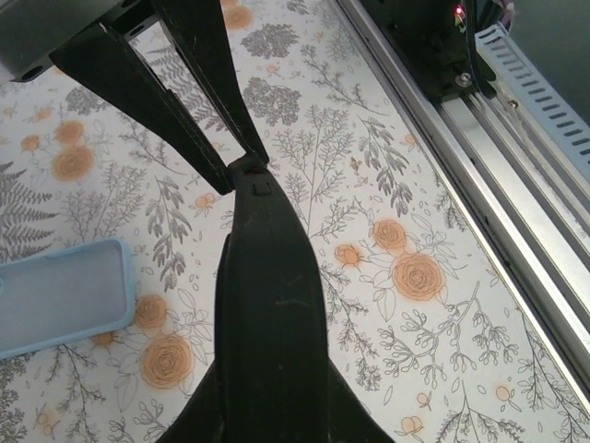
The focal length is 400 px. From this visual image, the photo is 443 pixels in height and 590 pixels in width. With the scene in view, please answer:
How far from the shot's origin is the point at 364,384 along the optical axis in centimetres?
28.6

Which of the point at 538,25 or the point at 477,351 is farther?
the point at 538,25

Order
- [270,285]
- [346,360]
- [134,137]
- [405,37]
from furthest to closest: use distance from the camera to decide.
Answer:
[405,37] > [134,137] > [346,360] > [270,285]

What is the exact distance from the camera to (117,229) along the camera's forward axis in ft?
1.112

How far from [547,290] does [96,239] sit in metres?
0.367

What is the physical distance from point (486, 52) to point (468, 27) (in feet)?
0.173

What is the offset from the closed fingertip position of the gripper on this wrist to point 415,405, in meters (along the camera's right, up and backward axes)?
(0.087, -0.093, -0.185)

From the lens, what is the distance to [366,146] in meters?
0.381

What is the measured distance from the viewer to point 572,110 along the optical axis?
0.395 meters

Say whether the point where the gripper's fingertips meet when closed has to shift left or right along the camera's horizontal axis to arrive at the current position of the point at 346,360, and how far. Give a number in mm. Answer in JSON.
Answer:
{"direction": "right", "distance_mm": 42}

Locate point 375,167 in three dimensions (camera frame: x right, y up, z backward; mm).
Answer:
(73, 49, -370)

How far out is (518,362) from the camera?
0.967ft

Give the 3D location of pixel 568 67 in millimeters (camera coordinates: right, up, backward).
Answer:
(275, 155, -420)

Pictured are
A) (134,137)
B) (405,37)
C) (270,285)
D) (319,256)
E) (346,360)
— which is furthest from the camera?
(405,37)

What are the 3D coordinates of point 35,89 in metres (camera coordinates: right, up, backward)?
(-0.285, 0.145, -0.415)

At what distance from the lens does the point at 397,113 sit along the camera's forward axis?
0.399 m

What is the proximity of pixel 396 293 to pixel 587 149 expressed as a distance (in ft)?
0.744

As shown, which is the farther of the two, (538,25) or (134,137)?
(538,25)

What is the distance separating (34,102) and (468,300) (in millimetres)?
462

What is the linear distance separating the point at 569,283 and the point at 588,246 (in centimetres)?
3.9

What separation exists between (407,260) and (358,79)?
20.2 cm

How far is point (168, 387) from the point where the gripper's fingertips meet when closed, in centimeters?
22.3

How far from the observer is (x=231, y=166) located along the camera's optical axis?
16.2 cm

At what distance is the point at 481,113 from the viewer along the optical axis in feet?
1.300

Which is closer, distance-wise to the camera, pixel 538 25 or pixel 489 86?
pixel 489 86

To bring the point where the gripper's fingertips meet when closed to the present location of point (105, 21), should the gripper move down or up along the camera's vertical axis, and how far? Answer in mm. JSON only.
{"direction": "up", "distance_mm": 96}

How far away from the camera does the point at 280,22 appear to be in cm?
46.2
